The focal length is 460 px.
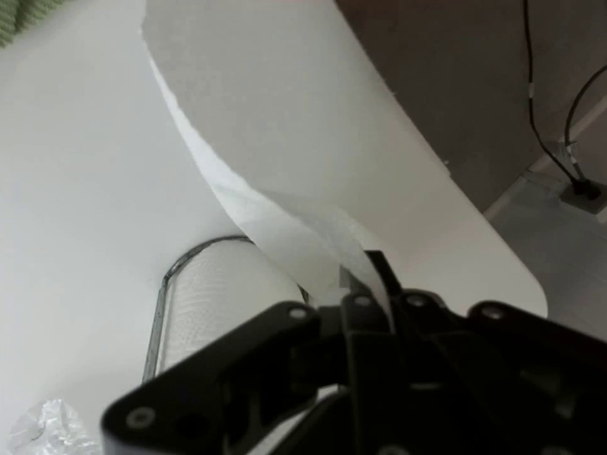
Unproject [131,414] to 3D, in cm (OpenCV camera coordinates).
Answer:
(-3.2, 3.5, 8.5)

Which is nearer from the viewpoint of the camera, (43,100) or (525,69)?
(43,100)

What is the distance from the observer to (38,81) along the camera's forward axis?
0.300 m

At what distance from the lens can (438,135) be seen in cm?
122.1

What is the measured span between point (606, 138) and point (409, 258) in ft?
3.334

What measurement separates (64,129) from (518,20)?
117.4 centimetres

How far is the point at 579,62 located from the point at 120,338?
131.4cm

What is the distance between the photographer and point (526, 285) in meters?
0.438

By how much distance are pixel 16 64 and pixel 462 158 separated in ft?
3.754

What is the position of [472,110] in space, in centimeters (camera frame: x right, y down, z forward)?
(43.1, -30.1, 121.7)

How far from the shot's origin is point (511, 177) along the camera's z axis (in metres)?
1.314

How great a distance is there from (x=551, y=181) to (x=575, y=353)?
4.062 feet

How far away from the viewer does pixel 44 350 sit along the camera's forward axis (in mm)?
367

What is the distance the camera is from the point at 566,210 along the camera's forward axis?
111.4 centimetres

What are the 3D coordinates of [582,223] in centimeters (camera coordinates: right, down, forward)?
(61.6, -0.9, 106.3)

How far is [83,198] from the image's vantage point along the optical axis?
1.088 feet

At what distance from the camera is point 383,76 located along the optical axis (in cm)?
113.5

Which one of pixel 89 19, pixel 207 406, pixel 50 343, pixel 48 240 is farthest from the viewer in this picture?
pixel 50 343

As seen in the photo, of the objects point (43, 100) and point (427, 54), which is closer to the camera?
point (43, 100)

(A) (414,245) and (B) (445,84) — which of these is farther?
(B) (445,84)

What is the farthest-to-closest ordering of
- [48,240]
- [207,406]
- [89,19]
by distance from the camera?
1. [48,240]
2. [89,19]
3. [207,406]

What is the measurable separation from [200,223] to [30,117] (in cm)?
13.7

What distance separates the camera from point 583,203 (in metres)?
1.055
